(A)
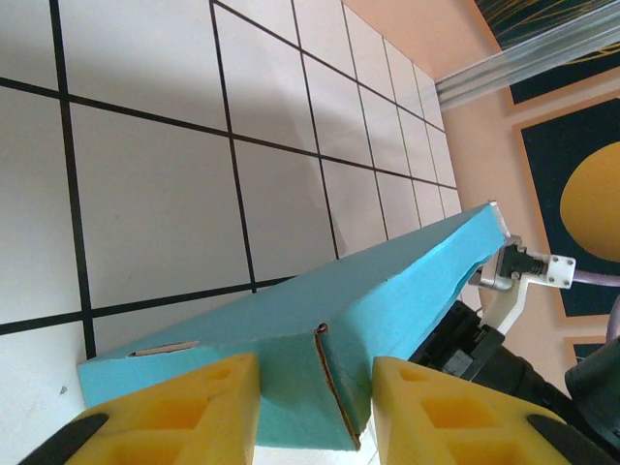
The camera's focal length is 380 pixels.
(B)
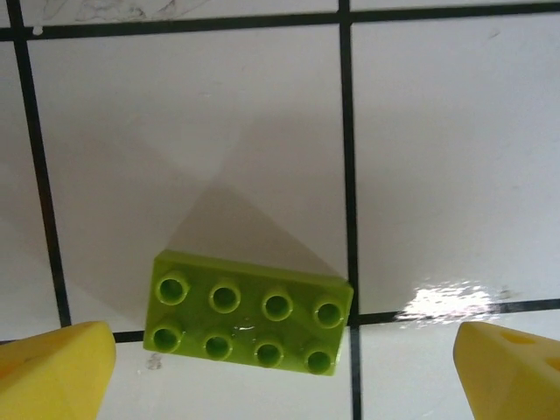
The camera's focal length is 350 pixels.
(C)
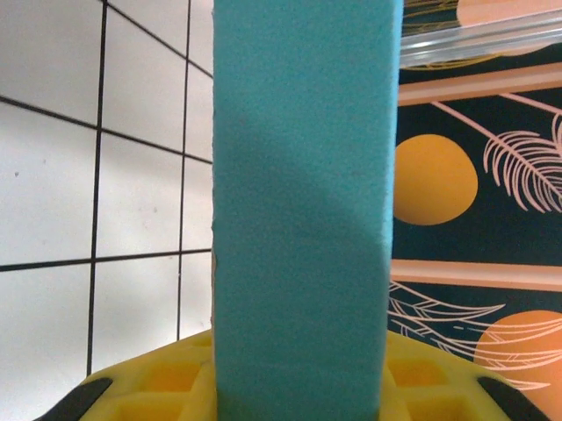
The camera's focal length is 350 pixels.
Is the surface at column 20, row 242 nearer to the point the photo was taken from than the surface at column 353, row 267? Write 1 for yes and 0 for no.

0

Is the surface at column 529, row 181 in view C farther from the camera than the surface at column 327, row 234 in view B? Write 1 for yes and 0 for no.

1

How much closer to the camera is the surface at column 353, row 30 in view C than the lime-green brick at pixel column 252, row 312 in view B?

5.5 centimeters

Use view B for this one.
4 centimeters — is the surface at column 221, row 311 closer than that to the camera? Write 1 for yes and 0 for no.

0

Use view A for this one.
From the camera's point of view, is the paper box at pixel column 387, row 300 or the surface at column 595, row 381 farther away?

The surface at column 595, row 381

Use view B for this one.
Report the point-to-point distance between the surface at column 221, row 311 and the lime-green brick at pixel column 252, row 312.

Roughly 1.0 centimeters

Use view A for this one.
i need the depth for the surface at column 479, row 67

Roughly 62.8 centimeters

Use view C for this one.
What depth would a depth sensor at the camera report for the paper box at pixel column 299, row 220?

Roughly 5.8 centimeters

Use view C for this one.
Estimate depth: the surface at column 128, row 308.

Roughly 29.0 centimeters

